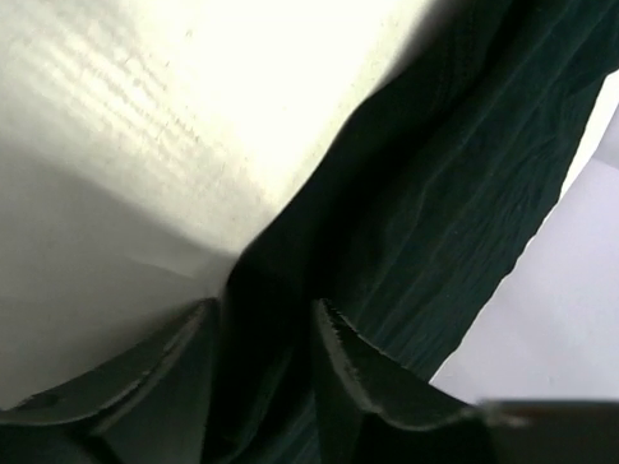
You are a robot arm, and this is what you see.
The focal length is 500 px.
Input: At what distance from the camera does the surface at (130, 411) appear in cm?
Output: Seen from the camera, the surface at (130, 411) lies at a depth of 6.6cm.
Input: Which has the larger distance to the camera, the surface at (312, 55) or the surface at (416, 399)?
Output: Between the surface at (312, 55) and the surface at (416, 399), the one lying at greater depth is the surface at (312, 55).
Input: How far is the surface at (430, 24) from where the picture was taken in cm?
Output: The camera sees the surface at (430, 24) at a depth of 16.2cm.
Input: What's the distance to the surface at (18, 221) from the camera position in cm?
Output: The estimated depth of the surface at (18, 221) from the camera is 8.3cm.
Input: Work out how far the surface at (299, 301) is from the camera's viewpoint. Give it in cm.
Output: The distance from the camera to the surface at (299, 301) is 16.2cm.
Input: How far off is the surface at (221, 352) from whoever took this picture in cm?
Output: The camera sees the surface at (221, 352) at a depth of 16.3cm.
Input: What's the distance between the surface at (416, 399) and the surface at (130, 411) in cm?
Output: The 3D distance between the surface at (416, 399) and the surface at (130, 411) comes to 4.2cm.
